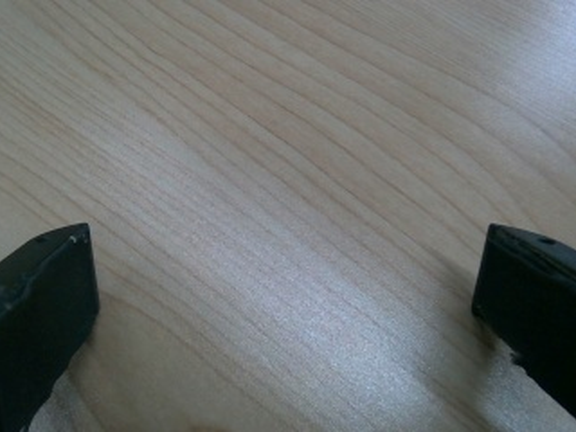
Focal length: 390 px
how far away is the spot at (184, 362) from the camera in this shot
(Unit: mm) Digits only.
90
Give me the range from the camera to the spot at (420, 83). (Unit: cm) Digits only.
13.6
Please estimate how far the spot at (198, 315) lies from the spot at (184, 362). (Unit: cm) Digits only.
1.1
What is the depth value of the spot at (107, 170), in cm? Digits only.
11.1
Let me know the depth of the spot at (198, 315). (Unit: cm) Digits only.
9.5
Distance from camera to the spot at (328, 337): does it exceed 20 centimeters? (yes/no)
no
